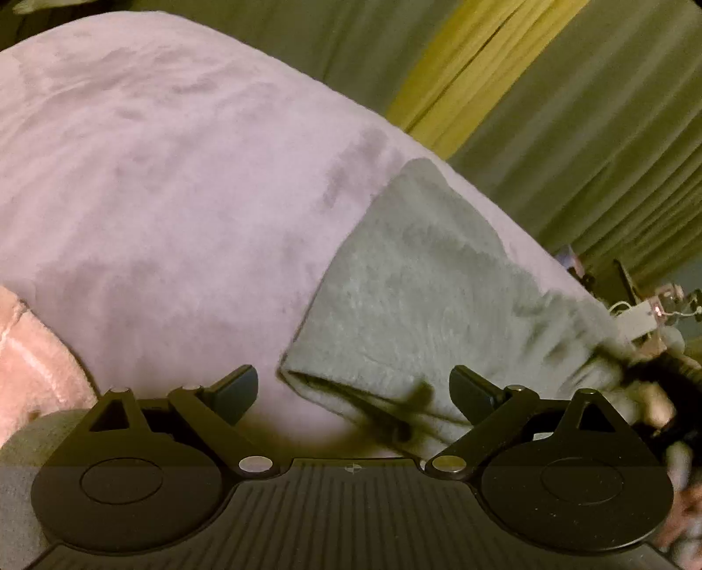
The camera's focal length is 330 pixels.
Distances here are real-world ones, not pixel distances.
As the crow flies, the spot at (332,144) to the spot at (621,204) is 1.461 m.
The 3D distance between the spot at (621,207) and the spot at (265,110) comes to 1.535 m.
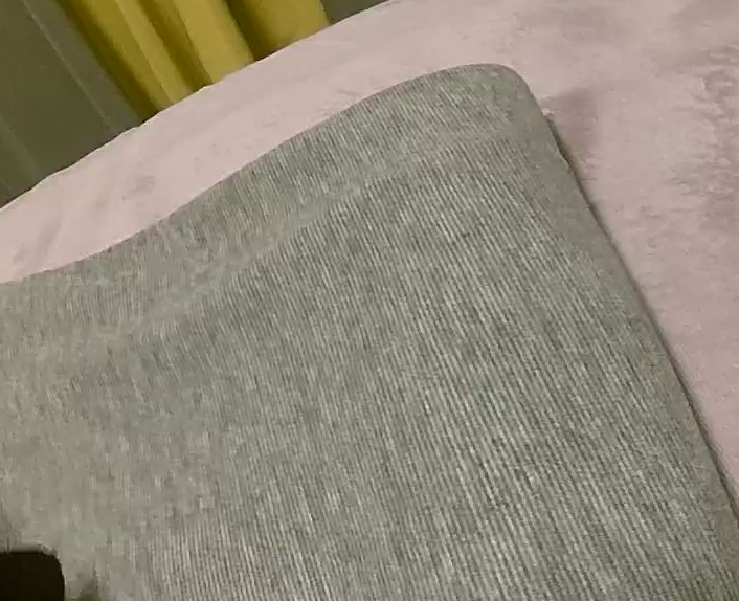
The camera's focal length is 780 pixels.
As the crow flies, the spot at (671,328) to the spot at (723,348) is 0.015 m.
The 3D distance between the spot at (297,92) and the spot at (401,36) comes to 0.058 m.
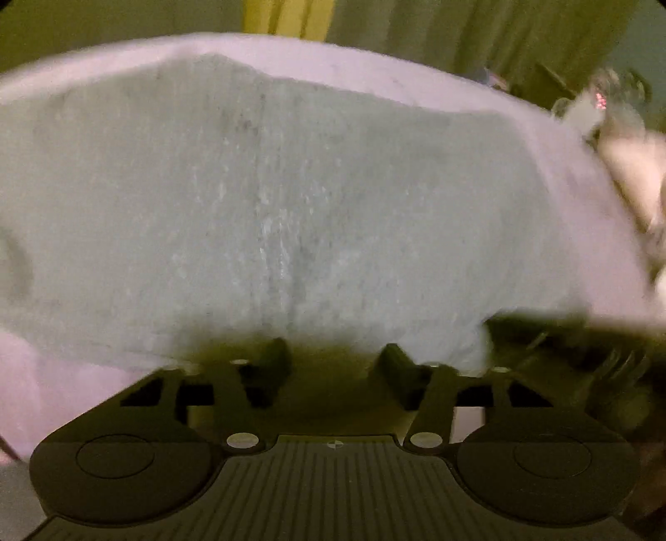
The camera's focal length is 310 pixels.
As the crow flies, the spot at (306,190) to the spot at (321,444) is 0.174 m.
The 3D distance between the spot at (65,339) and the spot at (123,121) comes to 0.174 m.
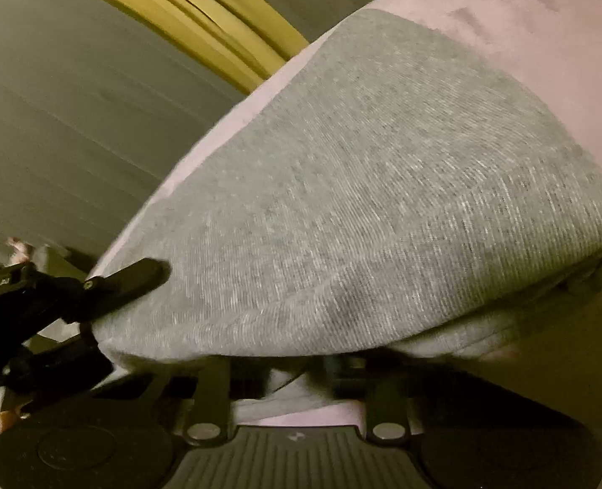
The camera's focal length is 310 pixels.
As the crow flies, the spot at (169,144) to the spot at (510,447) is 1.359 m.
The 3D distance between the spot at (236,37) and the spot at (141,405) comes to 1.178 m.
